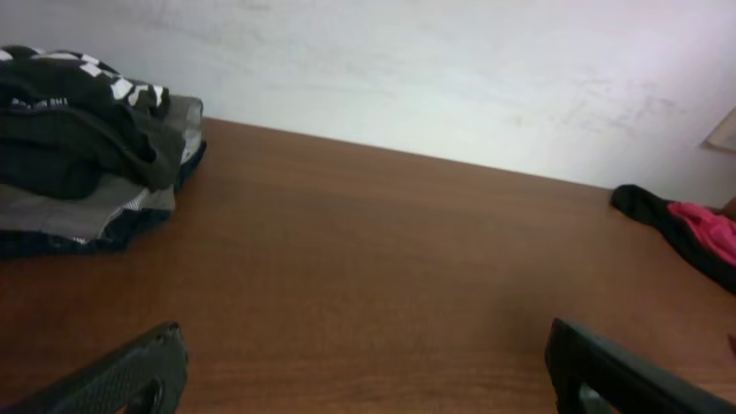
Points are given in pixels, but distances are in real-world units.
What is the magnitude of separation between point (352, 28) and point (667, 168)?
0.710m

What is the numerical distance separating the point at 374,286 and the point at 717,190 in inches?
35.47

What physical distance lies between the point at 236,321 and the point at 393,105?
1.343ft

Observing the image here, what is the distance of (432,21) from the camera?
1.716 ft

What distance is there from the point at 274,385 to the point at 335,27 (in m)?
0.446

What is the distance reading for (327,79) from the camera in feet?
1.812

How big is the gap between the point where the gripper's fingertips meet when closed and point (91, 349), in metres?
0.270

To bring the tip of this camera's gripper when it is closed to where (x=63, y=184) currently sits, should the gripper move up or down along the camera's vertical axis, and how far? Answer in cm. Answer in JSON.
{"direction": "up", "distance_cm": 5.2}

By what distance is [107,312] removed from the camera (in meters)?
0.289

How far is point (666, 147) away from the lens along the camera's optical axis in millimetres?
730

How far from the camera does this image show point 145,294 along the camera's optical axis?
1.017 ft

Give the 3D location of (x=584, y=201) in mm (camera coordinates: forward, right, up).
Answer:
(692, 403, 11)

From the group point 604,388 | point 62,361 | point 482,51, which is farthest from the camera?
point 482,51

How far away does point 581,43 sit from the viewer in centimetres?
57.4

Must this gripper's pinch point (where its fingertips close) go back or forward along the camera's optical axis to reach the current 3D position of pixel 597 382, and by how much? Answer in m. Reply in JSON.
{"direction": "back", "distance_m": 0.020}

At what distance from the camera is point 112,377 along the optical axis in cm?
6.9

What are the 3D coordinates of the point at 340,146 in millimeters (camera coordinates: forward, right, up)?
(598, -44, 98)

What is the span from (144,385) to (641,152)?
2.903 feet

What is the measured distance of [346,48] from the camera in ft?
1.737

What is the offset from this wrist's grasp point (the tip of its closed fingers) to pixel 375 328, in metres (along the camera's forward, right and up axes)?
(0.252, 0.007, -0.078)

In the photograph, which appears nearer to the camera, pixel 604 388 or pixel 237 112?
pixel 604 388

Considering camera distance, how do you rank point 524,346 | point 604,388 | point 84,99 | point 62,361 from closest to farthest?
point 604,388 → point 62,361 → point 84,99 → point 524,346

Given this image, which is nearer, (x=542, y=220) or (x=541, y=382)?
(x=541, y=382)

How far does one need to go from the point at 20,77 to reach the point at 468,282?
1.539ft

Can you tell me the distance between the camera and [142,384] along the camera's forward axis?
78 millimetres

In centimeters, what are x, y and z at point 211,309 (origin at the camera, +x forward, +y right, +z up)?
(31.6, -13.4, -8.7)

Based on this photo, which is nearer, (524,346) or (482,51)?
(524,346)
